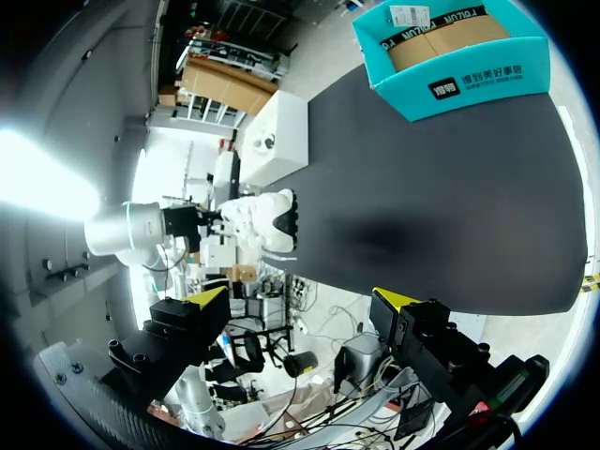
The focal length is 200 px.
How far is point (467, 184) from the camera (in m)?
0.273
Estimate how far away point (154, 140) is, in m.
3.697
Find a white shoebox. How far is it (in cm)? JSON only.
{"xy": [276, 138], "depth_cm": 62.8}
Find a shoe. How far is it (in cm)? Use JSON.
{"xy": [263, 220], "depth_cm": 27.6}
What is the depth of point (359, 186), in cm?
50.6
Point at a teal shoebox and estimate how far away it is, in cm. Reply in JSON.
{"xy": [419, 94], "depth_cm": 26.7}
